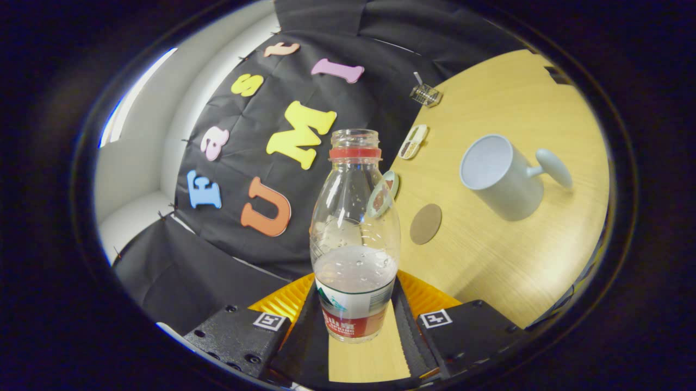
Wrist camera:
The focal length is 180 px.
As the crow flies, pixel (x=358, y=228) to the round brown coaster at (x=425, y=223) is 32.8 centimetres.
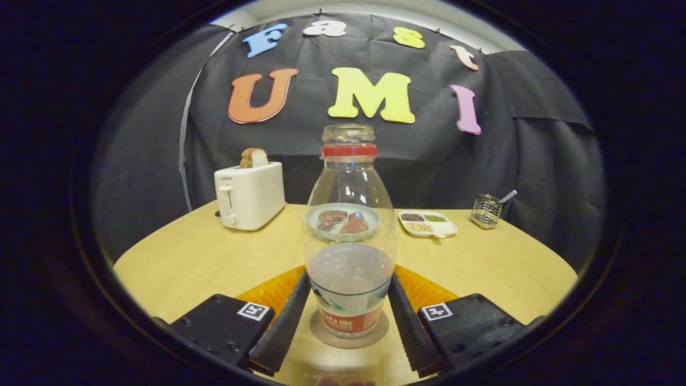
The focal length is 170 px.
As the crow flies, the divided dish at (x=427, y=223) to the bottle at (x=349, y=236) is 41.7 centimetres.
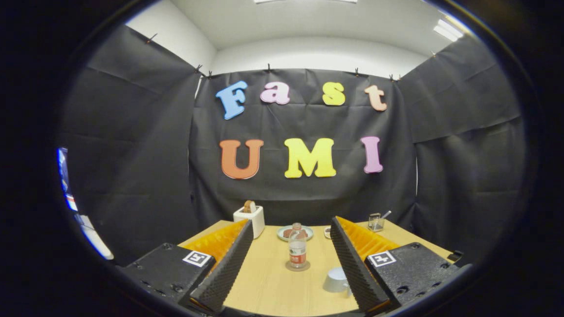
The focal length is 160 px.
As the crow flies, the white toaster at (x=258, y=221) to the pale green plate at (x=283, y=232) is 16.4 centimetres.
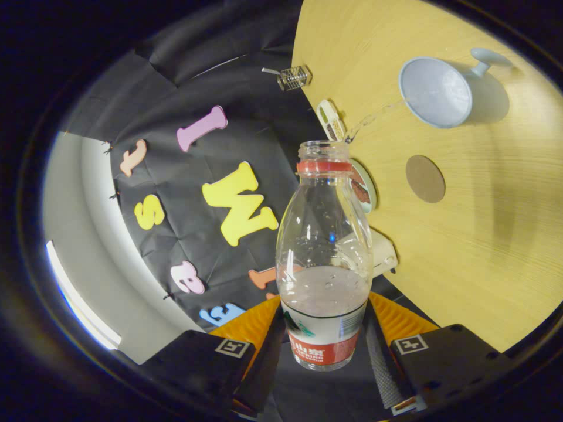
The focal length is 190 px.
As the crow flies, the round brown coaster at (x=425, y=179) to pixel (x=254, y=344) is 36.5 centimetres.
